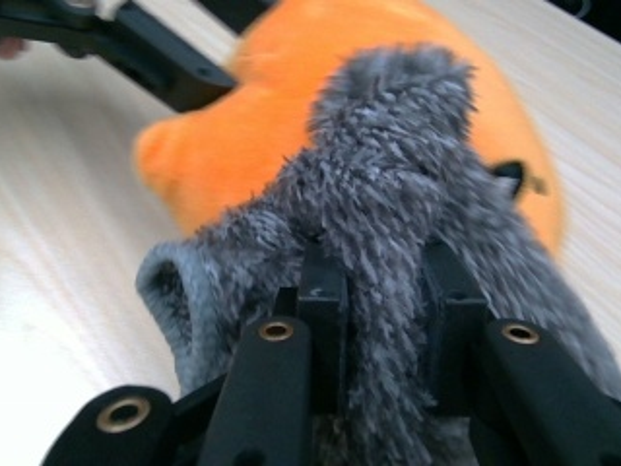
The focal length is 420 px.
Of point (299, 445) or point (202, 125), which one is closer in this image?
point (299, 445)

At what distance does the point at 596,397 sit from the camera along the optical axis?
53 millimetres

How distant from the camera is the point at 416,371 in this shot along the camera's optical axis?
0.08 m

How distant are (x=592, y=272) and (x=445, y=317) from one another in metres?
0.19

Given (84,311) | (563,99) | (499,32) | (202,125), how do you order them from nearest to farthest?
(202,125), (84,311), (563,99), (499,32)

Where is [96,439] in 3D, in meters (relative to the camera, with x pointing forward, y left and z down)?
(0.054, 0.027, 0.026)

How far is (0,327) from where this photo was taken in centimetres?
15.6

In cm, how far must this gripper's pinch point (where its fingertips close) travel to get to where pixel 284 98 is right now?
5.5

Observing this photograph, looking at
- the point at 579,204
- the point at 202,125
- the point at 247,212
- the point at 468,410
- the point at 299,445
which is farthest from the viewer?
the point at 579,204

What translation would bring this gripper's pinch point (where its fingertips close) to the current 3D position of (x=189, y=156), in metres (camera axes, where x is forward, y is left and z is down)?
(0.021, 0.052, -0.030)

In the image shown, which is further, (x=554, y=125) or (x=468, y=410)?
(x=554, y=125)

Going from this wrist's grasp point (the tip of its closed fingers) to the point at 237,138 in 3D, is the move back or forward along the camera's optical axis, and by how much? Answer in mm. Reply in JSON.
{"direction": "forward", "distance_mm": 21}

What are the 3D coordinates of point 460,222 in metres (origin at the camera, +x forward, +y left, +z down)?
(0.093, -0.034, -0.002)

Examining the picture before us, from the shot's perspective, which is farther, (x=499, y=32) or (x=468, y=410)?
(x=499, y=32)

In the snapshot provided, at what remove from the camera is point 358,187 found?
89mm

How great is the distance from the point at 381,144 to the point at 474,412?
0.184 ft

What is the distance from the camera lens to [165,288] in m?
0.11

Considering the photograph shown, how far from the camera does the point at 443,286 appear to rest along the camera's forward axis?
76mm

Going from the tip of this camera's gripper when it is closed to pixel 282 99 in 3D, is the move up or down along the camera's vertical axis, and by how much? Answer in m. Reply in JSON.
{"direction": "up", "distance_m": 0.048}

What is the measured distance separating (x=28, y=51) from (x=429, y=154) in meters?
0.27

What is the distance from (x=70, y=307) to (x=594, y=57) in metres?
0.45

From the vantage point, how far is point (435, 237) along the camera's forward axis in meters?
0.09

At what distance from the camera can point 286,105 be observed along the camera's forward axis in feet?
0.41

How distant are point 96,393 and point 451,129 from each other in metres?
0.14

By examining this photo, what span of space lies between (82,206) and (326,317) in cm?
16.0

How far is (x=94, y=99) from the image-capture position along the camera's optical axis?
0.24 metres

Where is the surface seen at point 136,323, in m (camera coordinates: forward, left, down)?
(0.164, 0.066, 0.034)
